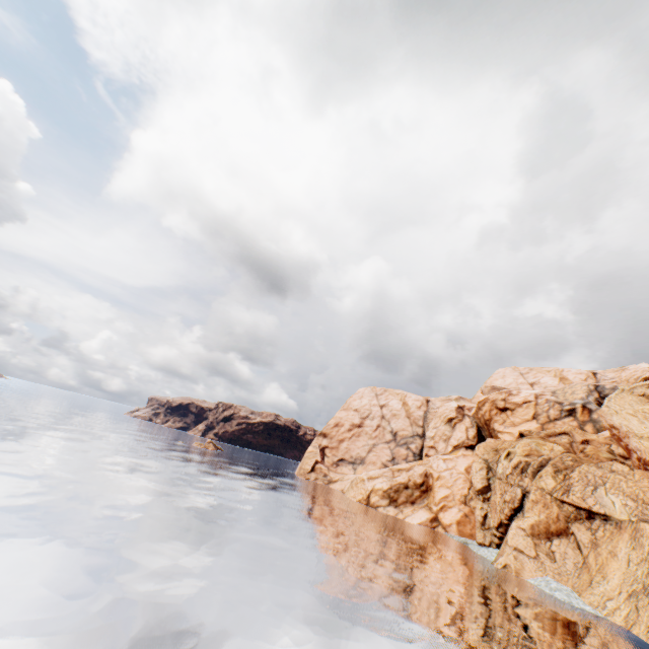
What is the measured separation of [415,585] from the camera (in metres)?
22.7

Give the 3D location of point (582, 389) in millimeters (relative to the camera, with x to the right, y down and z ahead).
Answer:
(46128, 11691, 58000)

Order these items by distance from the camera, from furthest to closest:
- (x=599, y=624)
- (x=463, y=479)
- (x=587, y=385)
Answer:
1. (x=587, y=385)
2. (x=463, y=479)
3. (x=599, y=624)

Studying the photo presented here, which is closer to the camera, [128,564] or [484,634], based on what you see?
[128,564]

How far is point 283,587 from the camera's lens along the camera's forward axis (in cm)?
1733

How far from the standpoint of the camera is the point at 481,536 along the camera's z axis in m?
41.2

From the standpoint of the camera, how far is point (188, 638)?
11594mm

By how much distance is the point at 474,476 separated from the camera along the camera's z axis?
44000 mm

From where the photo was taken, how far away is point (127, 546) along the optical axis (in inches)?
696

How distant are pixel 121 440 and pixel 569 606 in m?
66.4

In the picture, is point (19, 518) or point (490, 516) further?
point (490, 516)

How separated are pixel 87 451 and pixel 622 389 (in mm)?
69580

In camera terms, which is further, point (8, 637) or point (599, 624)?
point (599, 624)

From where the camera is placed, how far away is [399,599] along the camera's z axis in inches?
768

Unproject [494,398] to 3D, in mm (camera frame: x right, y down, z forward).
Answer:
(32944, 14259, 62938)

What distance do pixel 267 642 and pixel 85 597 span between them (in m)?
7.17

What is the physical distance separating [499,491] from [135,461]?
155 ft

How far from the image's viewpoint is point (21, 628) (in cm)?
1020

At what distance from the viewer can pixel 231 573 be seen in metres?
17.5

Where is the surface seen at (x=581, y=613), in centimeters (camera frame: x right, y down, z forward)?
(2041, 2291, 2577)

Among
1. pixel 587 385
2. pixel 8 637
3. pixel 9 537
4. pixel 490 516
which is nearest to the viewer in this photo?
pixel 8 637

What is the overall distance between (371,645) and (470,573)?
2055 centimetres

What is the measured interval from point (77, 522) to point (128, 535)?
3.09m
